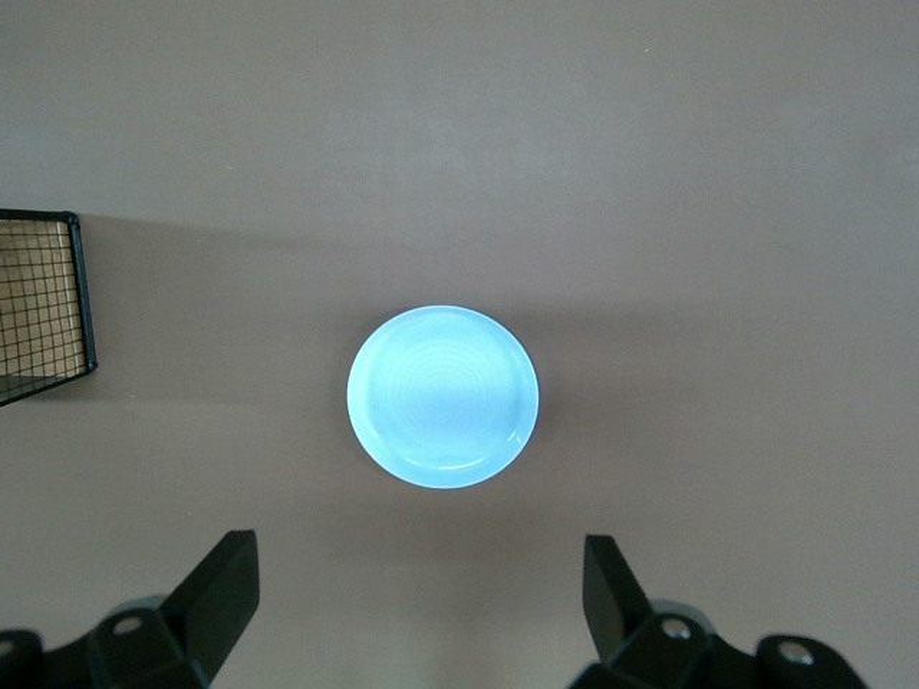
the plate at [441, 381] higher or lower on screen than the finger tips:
higher
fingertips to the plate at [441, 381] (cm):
39.2
